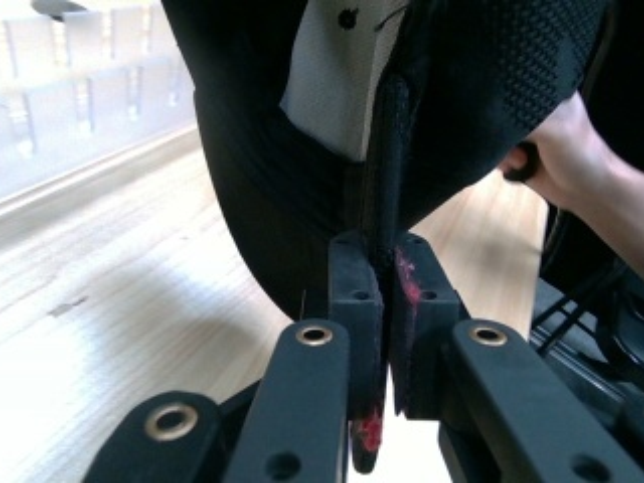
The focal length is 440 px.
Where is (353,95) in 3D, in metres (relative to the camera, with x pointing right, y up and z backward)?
(0.008, 0.037, -0.112)

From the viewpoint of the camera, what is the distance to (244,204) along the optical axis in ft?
0.544

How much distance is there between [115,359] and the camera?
21.8cm

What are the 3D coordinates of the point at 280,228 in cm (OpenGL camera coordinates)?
(-1.5, 0.5, -16.3)

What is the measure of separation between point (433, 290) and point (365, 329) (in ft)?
0.049

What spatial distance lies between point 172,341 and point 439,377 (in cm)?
18.9

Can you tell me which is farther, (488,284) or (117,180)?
(488,284)

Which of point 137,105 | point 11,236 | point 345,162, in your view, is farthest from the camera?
point 137,105

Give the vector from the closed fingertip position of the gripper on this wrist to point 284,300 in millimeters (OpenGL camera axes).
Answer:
(-28, -18, -76)

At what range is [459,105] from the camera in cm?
10.3

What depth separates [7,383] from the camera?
0.637 feet

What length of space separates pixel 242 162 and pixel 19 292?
0.512 feet

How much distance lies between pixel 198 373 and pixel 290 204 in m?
0.127

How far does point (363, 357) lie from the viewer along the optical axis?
0.081m

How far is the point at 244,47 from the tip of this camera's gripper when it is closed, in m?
0.069

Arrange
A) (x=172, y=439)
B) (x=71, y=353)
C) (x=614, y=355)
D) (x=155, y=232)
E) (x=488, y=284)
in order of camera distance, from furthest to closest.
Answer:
1. (x=614, y=355)
2. (x=488, y=284)
3. (x=155, y=232)
4. (x=71, y=353)
5. (x=172, y=439)

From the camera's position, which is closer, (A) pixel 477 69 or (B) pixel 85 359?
(A) pixel 477 69

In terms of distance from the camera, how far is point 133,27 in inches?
10.46

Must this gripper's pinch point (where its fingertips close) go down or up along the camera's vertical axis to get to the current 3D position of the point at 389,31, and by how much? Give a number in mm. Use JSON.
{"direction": "up", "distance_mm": 52}

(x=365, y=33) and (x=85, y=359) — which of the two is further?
(x=85, y=359)

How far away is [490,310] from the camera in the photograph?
0.346 meters

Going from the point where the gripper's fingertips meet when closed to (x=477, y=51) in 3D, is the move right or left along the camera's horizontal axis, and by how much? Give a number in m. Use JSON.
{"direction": "right", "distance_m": 0.021}

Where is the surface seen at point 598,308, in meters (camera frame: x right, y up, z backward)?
(0.554, -0.135, -0.855)

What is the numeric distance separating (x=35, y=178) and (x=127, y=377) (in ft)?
0.453

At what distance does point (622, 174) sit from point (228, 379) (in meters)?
0.309

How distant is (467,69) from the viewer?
0.095 meters

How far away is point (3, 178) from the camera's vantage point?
24.3 cm
